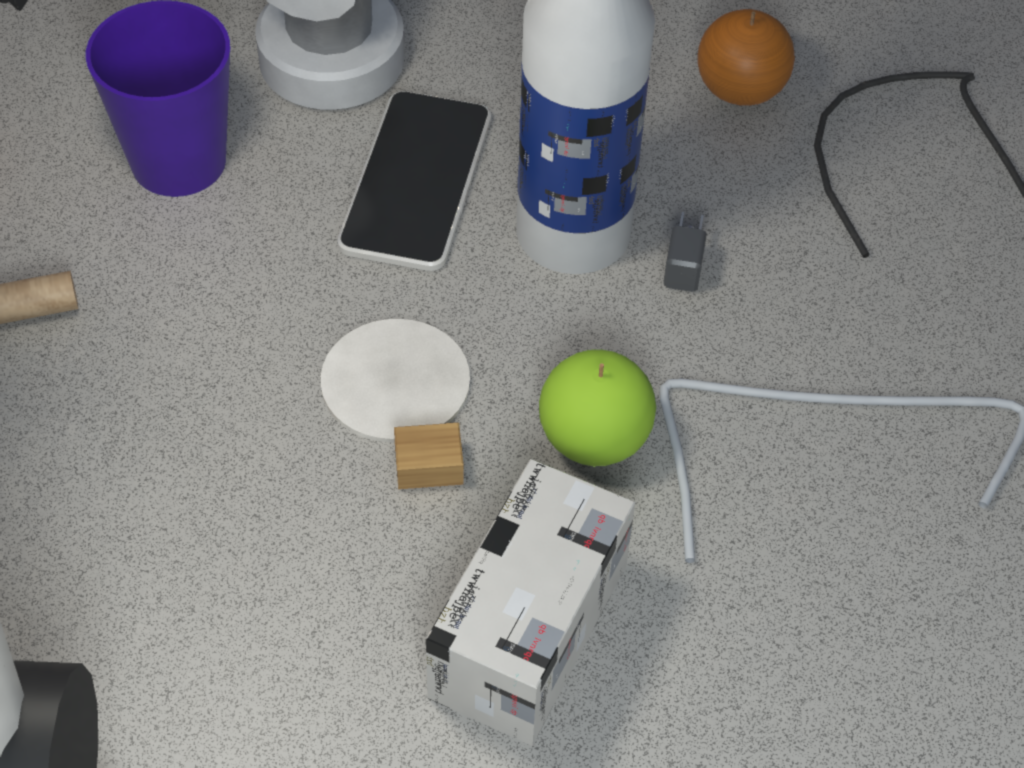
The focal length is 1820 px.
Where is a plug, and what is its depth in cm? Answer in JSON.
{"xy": [685, 257], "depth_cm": 114.9}
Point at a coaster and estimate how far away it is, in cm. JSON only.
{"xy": [394, 378], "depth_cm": 111.9}
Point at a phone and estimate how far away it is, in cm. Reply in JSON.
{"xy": [415, 181], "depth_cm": 121.0}
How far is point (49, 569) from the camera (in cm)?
103.8
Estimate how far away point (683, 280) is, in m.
1.159
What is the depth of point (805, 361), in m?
1.138
